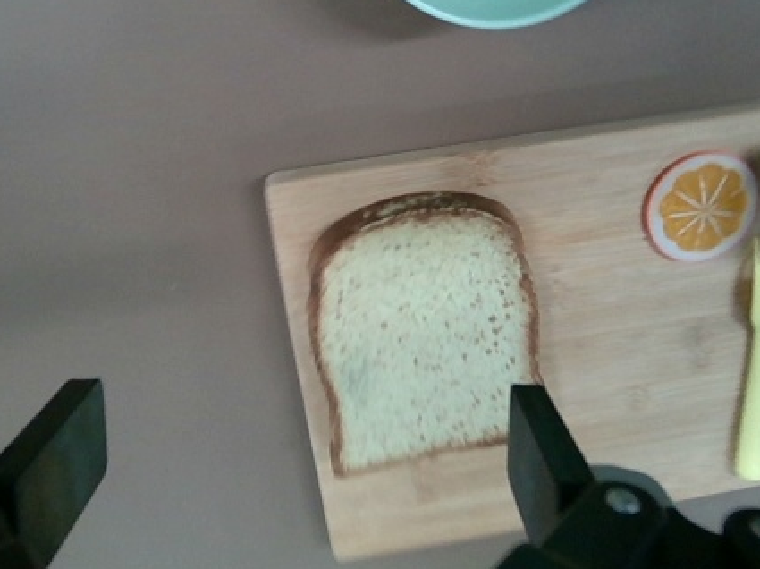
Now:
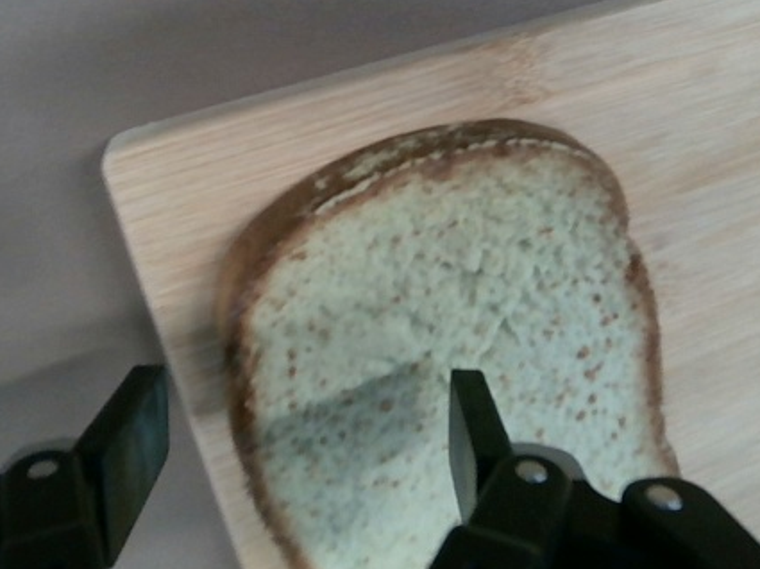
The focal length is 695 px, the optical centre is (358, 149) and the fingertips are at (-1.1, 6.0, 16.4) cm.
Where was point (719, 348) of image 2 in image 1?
[591, 334]
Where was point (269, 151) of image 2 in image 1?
[346, 192]
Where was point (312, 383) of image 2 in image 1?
[348, 308]
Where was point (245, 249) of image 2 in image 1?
[327, 239]
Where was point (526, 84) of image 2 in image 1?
[482, 176]
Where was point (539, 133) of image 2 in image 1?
[480, 205]
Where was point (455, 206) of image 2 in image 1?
[429, 235]
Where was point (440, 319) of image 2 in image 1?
[416, 289]
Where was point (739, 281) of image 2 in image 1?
[606, 298]
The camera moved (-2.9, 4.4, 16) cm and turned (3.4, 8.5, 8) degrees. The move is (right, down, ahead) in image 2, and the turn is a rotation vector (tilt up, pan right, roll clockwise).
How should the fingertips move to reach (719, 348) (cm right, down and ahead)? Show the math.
Same point in image 1: (591, 334)
Lens distortion: small
Corrected for the turn = (591, 334) rotated by (-3.4, -8.5, -8) degrees = (509, 344)
Shift in x = 509 − 719 = -210 px
Pixels from centre = 509 − 358 = 151 px
Depth = (focal length × move right − pixels from centre × move ahead) ÷ shift = (695 × (-2.9) − 151 × 16) ÷ (-210) = (-2015.5 − 2416) ÷ (-210) = -4431.5 ÷ (-210) = 21.1 cm
Right of the camera ≈ 11.1 cm
Down from the camera ≈ 6.1 cm
From the fingertips = (right, down, depth) − fingertips = (11.1, 6.1, 21.1) − (-1.1, 6.0, 16.4) = (12.2, 0.1, 4.7) cm
Would closing now pinch that exact spot? no
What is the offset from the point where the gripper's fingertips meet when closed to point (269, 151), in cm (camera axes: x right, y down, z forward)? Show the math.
Same point in image 1: (346, 192)
Lens distortion: small
Corrected for the turn = (346, 192) rotated by (-3.4, -8.5, -8) degrees = (251, 243)
Shift in y = 243 − 151 = 92 px
Pixels from centre = 243 − 149 = 94 px
Depth = (focal length × move down − pixels from centre × move ahead) ÷ shift = (695 × 4.4 − 94 × 16) ÷ 92 = (3058 − 1504) ÷ 92 = 1554 ÷ 92 = 16.9 cm
Right of the camera = (x − centre x) × depth ÷ focal length = (269 − 358) × 16.9 ÷ 695 = -2.2 cm
Down from the camera = (y − centre y) × depth ÷ focal length = (151 − 149) × 16.9 ÷ 695 = 0.0 cm
From the fingertips = (right, down, depth) − fingertips = (-2.2, 0.0, 16.9) − (-1.1, 6.0, 16.4) = (-1.1, -6.0, 0.5) cm
Would closing now pinch that exact spot? no
